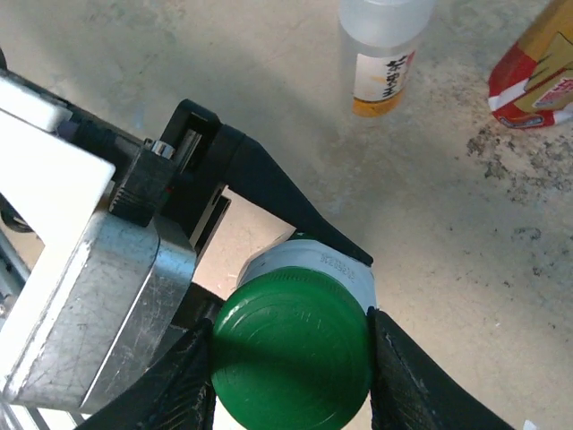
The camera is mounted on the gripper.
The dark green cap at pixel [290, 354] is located 0.5 inches from the end effector's fingertips.
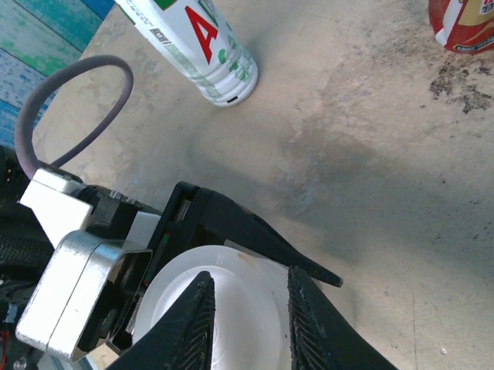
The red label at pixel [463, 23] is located 9.3 inches from the end effector's fingertips.
